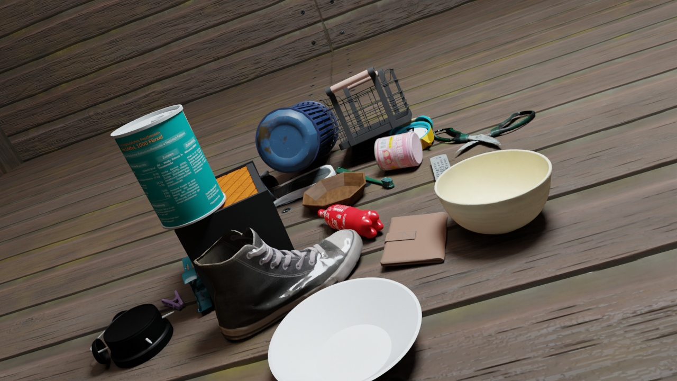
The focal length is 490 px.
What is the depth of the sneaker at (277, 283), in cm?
66.9
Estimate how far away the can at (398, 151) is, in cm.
94.2
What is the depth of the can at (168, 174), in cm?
67.9
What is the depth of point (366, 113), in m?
1.03
